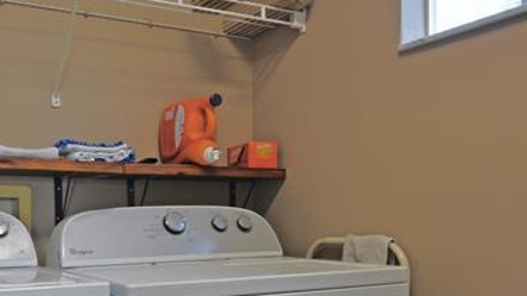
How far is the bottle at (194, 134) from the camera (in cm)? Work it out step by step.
Opposite edges: (199, 96), (199, 166)
True span ~ 24.3 cm
Span in pixels = 166 - 96 = 70 px
Focal length ~ 590 px
Depth = focal length * true span / span in pixels = 590 * 24.3 / 70 = 204.8 cm
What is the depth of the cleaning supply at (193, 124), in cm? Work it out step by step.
Opposite edges: (199, 96), (199, 166)
True span ~ 24.2 cm
Span in pixels = 166 - 96 = 70 px
Depth = focal length * true span / span in pixels = 590 * 24.2 / 70 = 204.0 cm
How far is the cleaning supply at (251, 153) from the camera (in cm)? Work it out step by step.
Opposite edges: (227, 155), (280, 154)
True span ~ 19.2 cm
Span in pixels = sqrt((280 - 227)**2 + (155 - 154)**2) = 53 px
Depth = focal length * true span / span in pixels = 590 * 19.2 / 53 = 213.7 cm
